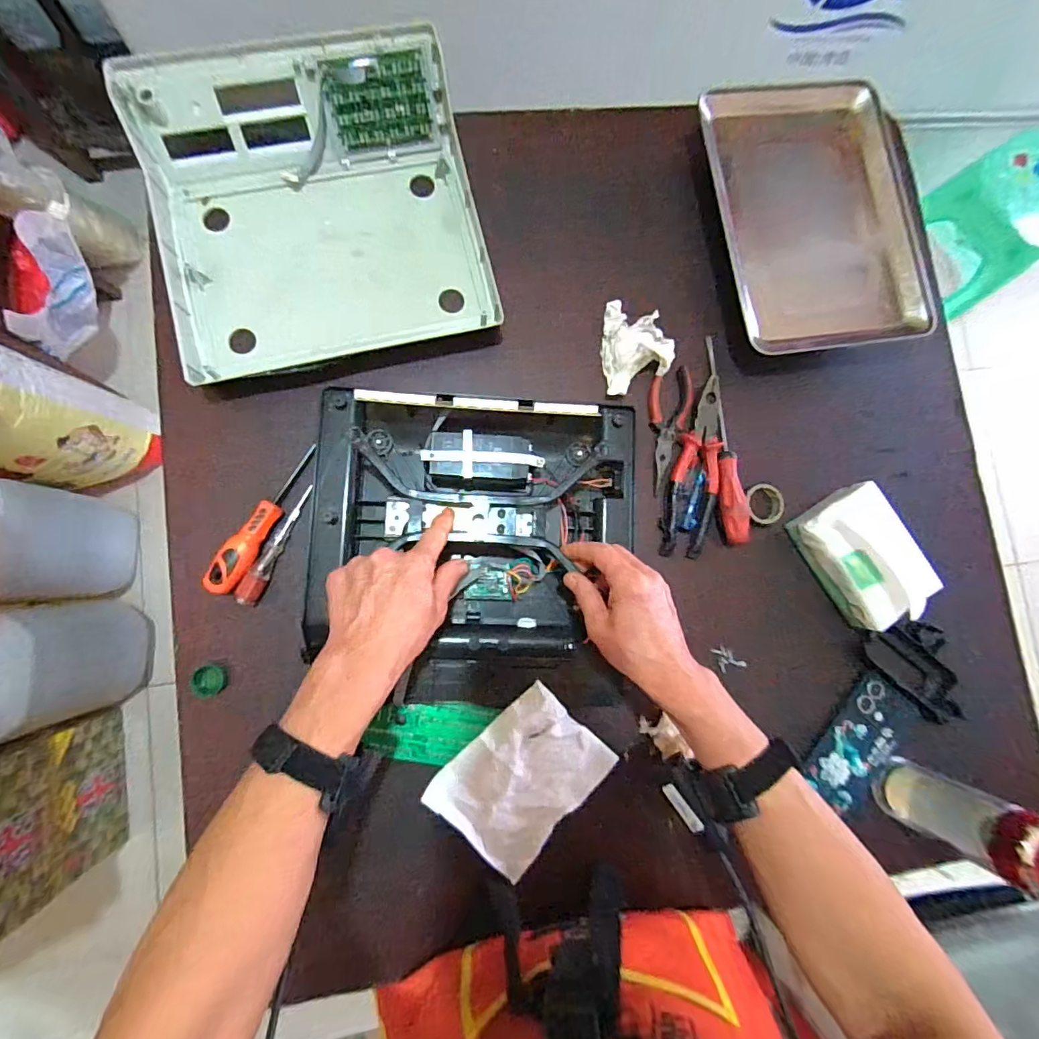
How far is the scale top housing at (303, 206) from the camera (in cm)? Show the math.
Opposite edges: (265, 45), (341, 359)
Physical size across the line of sight ≈ 35.6 cm
Size in the image = √((341 − 265)² + (359 − 45)²) = 323 px
Focal length ≈ 500 px
Distance = focal length × physical size / size in the image = 500 × 35.6 / 323 = 55.1 cm
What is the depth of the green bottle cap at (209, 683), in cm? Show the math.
Opposite edges: (189, 680), (229, 680)
Physical size across the line of sight ≈ 4.1 cm
Size in the image = 229 − 189 = 40 px
Distance = focal length × physical size / size in the image = 500 × 4.1 / 40 = 51.2 cm
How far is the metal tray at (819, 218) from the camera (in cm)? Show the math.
Opposite edges: (793, 86), (849, 347)
Physical size across the line of sight ≈ 32.4 cm
Size in the image = √((849 − 793)² + (347 − 86)²) = 267 px
Distance = focal length × physical size / size in the image = 500 × 32.4 / 267 = 60.7 cm
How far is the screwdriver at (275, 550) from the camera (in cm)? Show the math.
Opposite edges: (313, 486), (239, 604)
Physical size across the line of sight ≈ 14.8 cm
Size in the image = √((313 − 239)² + (604 − 486)²) = 139 px
Distance = focal length × physical size / size in the image = 500 × 14.8 / 139 = 53.2 cm
